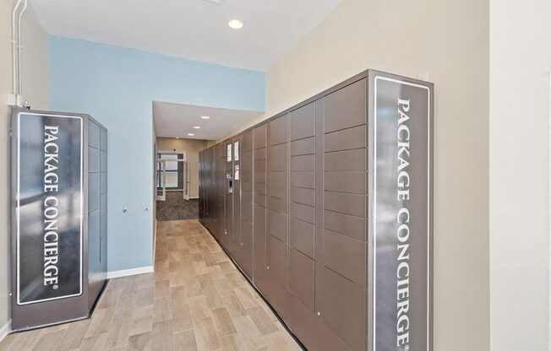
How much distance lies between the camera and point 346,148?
161 cm

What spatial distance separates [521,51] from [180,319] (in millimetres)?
3211

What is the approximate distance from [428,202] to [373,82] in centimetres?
87

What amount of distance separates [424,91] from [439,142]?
1.15 ft

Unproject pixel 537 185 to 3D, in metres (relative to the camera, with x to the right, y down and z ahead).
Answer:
(1.11, 0.04, 1.05)

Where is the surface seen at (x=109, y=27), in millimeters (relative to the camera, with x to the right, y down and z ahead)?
(-2087, -1864, 3113)

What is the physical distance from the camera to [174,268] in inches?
153

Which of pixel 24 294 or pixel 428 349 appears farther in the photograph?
pixel 24 294

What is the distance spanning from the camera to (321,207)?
6.19ft

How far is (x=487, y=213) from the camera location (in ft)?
4.62

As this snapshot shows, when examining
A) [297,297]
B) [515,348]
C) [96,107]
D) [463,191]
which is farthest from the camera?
[96,107]

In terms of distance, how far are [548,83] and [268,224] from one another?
2383mm

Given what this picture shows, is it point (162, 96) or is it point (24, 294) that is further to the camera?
point (162, 96)

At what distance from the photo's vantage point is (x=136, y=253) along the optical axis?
12.2ft

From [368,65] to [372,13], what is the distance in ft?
1.44

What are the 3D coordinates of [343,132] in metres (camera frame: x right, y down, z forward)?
(0.45, -0.29, 1.64)

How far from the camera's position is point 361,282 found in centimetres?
149

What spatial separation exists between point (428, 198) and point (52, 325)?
3.52 metres

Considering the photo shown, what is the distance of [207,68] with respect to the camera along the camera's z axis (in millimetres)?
4113

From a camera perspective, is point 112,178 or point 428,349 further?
point 112,178

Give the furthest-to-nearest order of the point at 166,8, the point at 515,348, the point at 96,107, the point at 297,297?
the point at 96,107 > the point at 166,8 > the point at 297,297 > the point at 515,348

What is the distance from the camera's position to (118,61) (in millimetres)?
3631

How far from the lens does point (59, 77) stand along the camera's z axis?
3.35 meters
